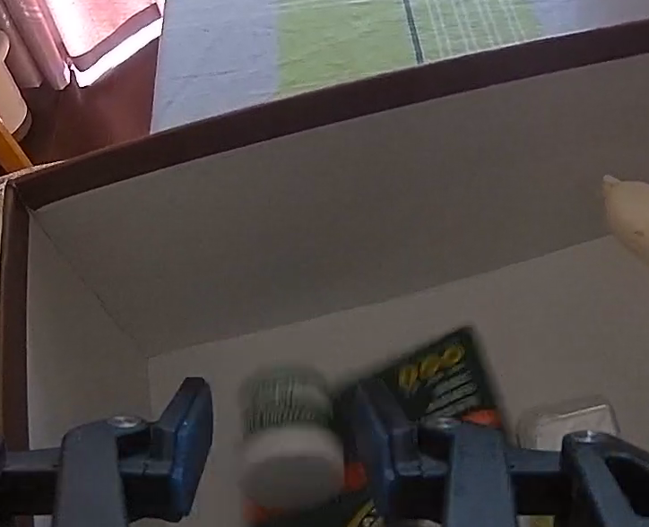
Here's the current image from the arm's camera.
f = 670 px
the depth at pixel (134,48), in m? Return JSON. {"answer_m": 1.512}
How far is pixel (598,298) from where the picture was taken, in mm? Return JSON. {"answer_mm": 252}
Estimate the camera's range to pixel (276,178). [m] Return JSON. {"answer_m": 0.187}
